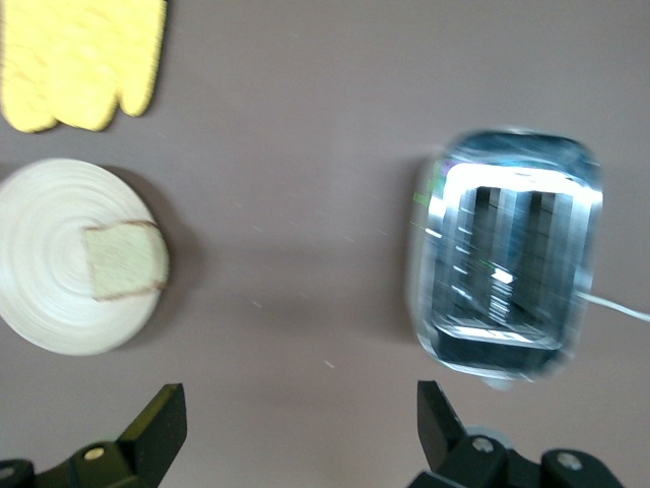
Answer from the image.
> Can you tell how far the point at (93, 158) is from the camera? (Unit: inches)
approx. 24.2 in
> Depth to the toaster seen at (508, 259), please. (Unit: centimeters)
approx. 38.9 cm
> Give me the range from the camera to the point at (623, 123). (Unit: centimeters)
approx. 52.1 cm
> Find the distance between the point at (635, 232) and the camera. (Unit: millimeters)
approx. 533 mm
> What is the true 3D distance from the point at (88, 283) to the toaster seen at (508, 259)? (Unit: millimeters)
approx. 612 mm
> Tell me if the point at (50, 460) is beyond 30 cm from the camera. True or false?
true
